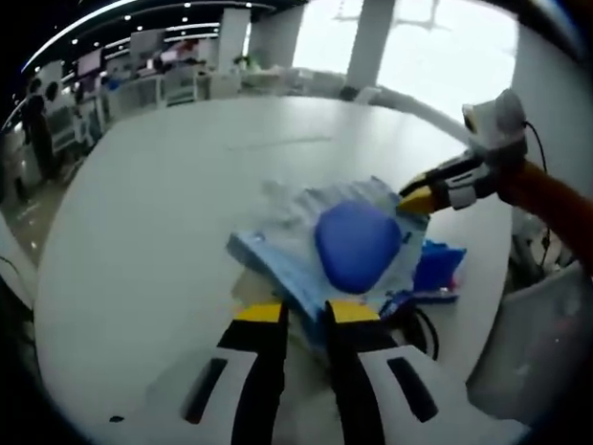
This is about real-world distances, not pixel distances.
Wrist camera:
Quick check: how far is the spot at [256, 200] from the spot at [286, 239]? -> 164 millimetres
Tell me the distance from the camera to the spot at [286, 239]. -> 151 millimetres
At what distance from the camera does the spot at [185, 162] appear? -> 356 millimetres
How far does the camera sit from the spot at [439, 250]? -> 216 millimetres
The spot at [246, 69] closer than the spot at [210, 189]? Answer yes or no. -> no
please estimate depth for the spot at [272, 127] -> 541 millimetres
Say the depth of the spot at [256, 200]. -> 300 millimetres
